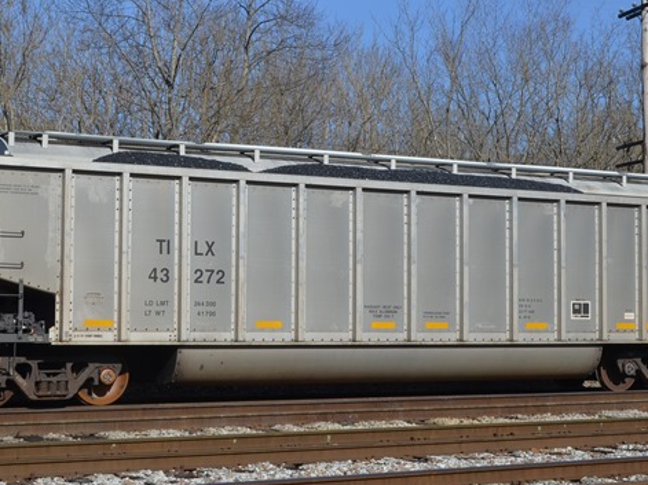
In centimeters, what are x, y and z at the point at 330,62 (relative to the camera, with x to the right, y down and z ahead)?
(24, -621, 3602)

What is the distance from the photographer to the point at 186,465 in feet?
32.5

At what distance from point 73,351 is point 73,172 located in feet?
7.71

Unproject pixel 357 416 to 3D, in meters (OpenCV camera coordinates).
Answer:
(0.42, 2.23, 13.42)

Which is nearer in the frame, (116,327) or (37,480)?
(37,480)

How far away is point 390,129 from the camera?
1588 inches

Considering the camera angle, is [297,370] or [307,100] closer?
[297,370]

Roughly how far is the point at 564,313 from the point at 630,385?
7.18 feet

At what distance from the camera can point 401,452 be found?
35.6 ft

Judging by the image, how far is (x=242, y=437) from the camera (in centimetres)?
1106

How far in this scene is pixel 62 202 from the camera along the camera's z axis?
44.5 ft

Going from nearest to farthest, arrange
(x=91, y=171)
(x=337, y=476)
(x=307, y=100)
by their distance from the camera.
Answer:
(x=337, y=476) → (x=91, y=171) → (x=307, y=100)

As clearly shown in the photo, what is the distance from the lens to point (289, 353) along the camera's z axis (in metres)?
14.7

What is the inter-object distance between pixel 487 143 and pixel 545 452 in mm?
27849

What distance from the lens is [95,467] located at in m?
9.62

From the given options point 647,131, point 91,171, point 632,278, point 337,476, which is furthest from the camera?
point 647,131

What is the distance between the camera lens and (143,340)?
1380cm

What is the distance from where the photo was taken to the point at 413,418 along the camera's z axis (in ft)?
45.0

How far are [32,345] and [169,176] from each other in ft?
9.34

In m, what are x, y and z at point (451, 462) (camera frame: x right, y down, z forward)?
(1.30, 2.24, 10.66)

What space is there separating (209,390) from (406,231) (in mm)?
4321

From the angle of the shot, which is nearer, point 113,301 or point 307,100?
point 113,301

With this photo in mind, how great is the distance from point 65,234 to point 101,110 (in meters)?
18.2
